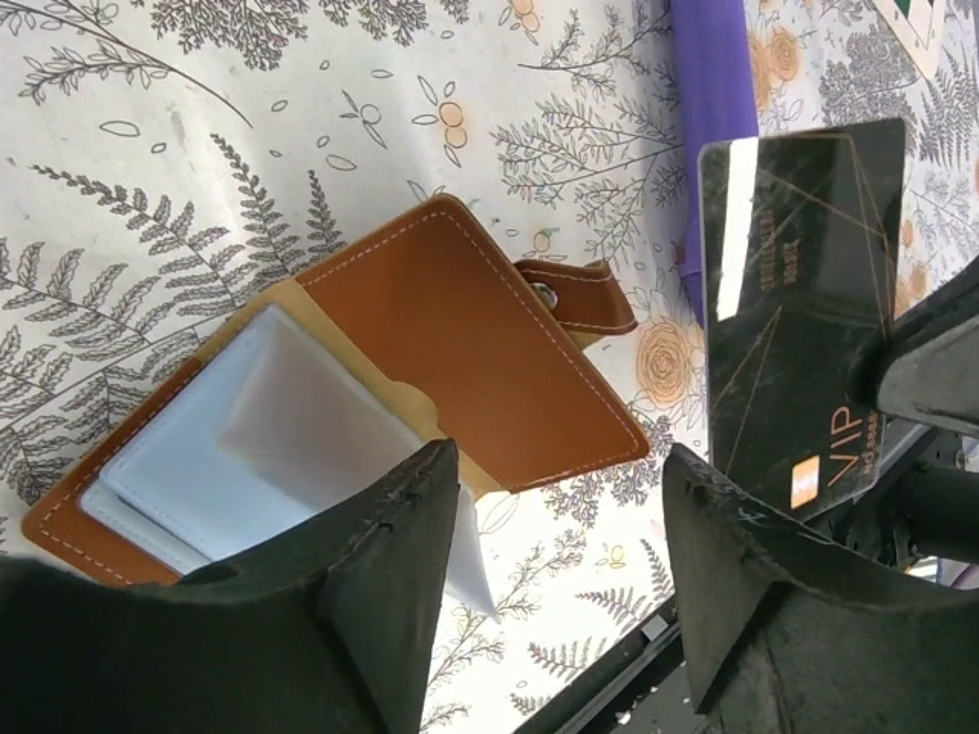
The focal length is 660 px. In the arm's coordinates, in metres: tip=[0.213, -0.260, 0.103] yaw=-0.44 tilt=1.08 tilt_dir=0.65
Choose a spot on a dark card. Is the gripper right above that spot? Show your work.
Dark card: pixel (799, 190)
Going straight down, the gripper lands at: (375, 435)
Offset right in the picture ≈ 0.017 m
Offset up in the picture ≈ 0.053 m
Picture right, in the arm's axes = (cos(yaw), sin(yaw)) = (cos(-0.44), sin(-0.44)) = (0.905, -0.426)
Picture up, in the arm's axes = (-sin(yaw), cos(yaw)) = (0.426, 0.905)
Move = offset right * picture right + offset up * picture up = 0.017 * (0.905, -0.426) + 0.053 * (0.426, 0.905) = (0.038, 0.041) m
Target = tip + move = (0.213, -0.260) + (0.038, 0.041) = (0.251, -0.219) m
Distance to move = sqrt(0.038^2 + 0.041^2) = 0.056 m
Lined up (within 0.02 m)? 0.056 >= 0.02, so no
